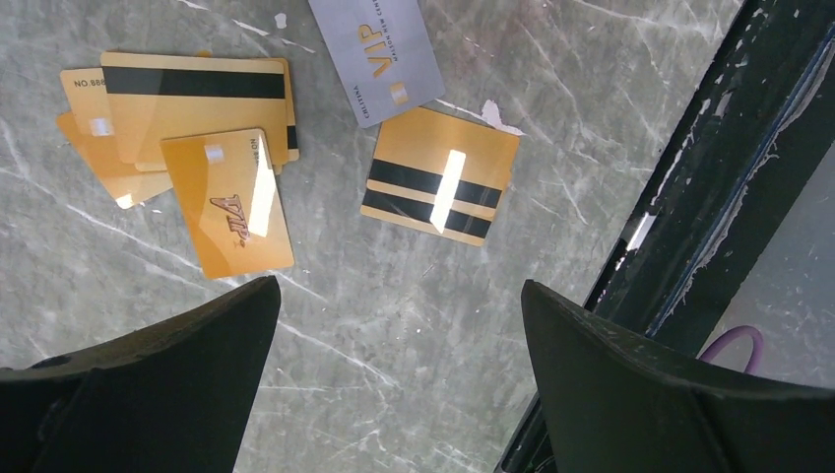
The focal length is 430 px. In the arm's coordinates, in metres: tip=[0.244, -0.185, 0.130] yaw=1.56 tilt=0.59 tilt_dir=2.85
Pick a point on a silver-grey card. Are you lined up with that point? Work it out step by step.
Silver-grey card: at (375, 34)
Going straight down, the gripper lands at: (371, 205)
Error right in the image ≈ 0.004 m
Error up in the image ≈ 0.095 m
Image right, in the arm's axes = (cos(yaw), sin(yaw)) = (cos(1.56), sin(1.56)) = (0.011, 1.000)
Image up, in the arm's axes = (-sin(yaw), cos(yaw)) = (-1.000, 0.011)
Move = error right * image right + error up * image up = 0.004 * (0.011, 1.000) + 0.095 * (-1.000, 0.011) = (-0.095, 0.005) m
Target = tip + move = (0.244, -0.185) + (-0.095, 0.005) = (0.149, -0.180) m
Length of the move = sqrt((-0.095)^2 + 0.005^2) = 0.095 m
Lined up (within 0.02 m)? 0.095 >= 0.02, so no
